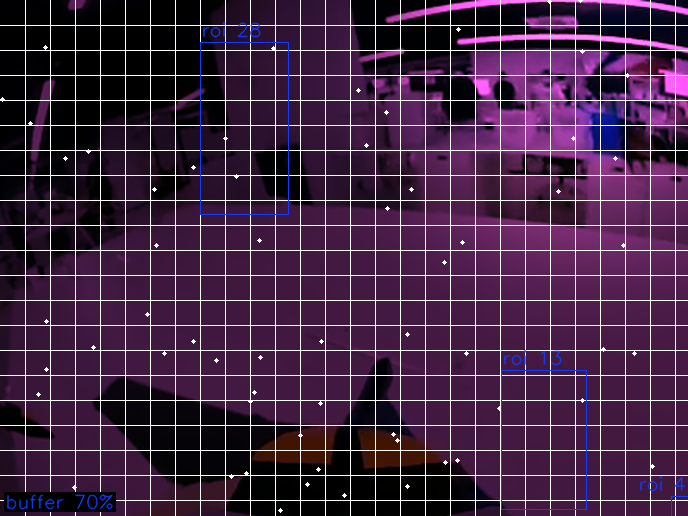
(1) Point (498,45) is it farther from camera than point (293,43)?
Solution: Yes
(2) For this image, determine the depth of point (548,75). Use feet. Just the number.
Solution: 15.2
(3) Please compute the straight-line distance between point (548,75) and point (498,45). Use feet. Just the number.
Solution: 3.3
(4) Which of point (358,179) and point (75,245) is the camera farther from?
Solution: point (75,245)
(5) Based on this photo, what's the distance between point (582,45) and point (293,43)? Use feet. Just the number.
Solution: 16.0
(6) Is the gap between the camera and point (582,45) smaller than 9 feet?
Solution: No
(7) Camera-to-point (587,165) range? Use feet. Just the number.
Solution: 5.4
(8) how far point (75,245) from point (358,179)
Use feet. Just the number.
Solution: 14.4
